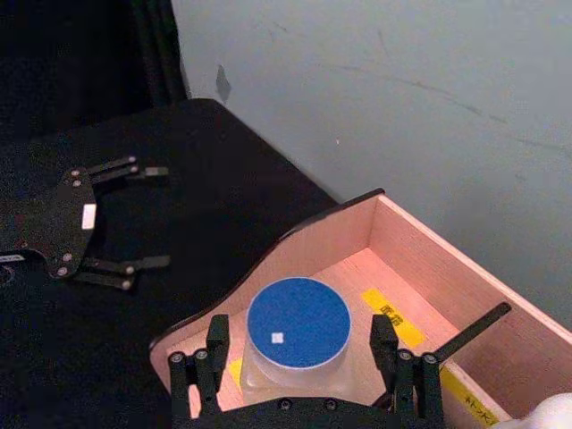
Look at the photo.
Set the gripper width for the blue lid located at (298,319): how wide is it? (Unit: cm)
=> 4.9 cm or so.
